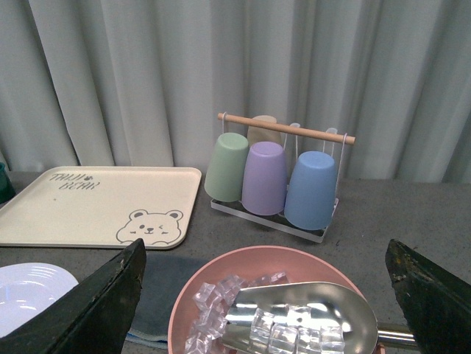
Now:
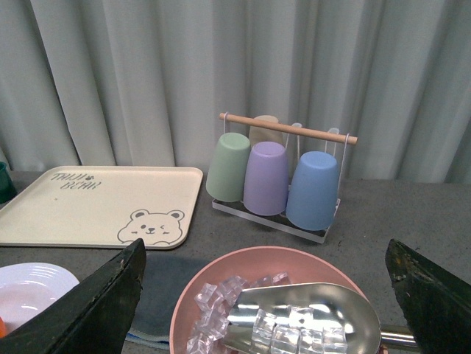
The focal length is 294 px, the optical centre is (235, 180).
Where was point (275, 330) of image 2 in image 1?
[273, 329]
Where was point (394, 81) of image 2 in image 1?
[392, 81]
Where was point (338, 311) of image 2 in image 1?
[335, 310]
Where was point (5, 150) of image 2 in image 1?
[4, 151]
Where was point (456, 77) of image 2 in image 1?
[453, 76]
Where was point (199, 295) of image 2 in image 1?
[198, 294]
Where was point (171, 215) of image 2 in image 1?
[169, 215]
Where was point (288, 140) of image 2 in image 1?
[287, 140]
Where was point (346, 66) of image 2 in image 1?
[344, 66]
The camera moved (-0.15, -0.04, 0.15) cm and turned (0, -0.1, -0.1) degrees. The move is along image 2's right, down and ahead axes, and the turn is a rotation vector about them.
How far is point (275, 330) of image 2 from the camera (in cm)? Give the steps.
Match in image 1: (273, 329)
Lens distortion: small
With the camera's turn undone = (273, 329) rotated by (0, 0.1, 0.1) degrees = (273, 329)
Disparity in x = 273 - 275 = -2 px, too small to triangulate
Depth ~ 29.0 cm
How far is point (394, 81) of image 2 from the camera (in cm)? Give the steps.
Match in image 1: (392, 81)
Lens distortion: small
With the camera's turn undone = (392, 81) rotated by (0, 0.1, 0.1) degrees = (393, 81)
Disparity in x = 393 - 394 = -1 px, too small to triangulate
Depth ~ 60.3 cm
